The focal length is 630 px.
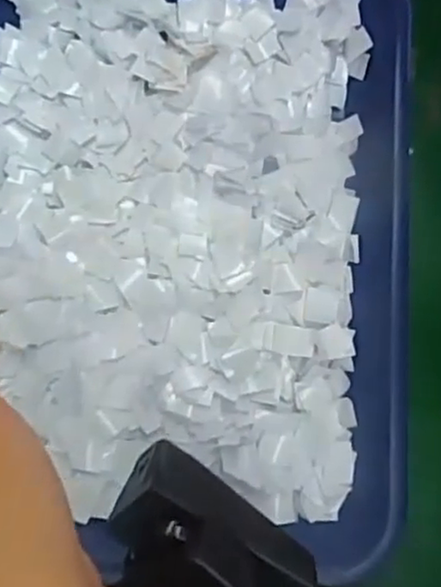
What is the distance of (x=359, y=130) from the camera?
351 millimetres

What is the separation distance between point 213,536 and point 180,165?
0.199 m

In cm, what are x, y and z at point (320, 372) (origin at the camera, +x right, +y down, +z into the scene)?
(5.3, 4.0, 33.2)

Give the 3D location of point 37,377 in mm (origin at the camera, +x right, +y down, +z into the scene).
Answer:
(-91, 41, 336)

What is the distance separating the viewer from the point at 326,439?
1.091ft

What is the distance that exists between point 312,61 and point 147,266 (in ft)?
0.500

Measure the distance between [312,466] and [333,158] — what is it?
0.545 ft

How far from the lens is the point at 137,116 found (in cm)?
34.7

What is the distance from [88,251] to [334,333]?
137mm

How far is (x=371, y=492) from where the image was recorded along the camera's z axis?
0.322 metres

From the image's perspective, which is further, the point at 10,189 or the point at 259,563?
the point at 10,189

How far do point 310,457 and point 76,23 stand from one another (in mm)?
274

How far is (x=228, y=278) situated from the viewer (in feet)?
1.114

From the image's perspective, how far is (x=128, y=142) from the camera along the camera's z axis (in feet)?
1.154

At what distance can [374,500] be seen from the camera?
0.320 metres

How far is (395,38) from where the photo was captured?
13.62 inches

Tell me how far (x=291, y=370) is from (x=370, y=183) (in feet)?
0.370

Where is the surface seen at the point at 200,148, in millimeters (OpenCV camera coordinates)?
(-11, -81, 344)

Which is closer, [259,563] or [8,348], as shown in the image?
[259,563]

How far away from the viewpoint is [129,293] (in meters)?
0.342

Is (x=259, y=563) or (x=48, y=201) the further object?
(x=48, y=201)
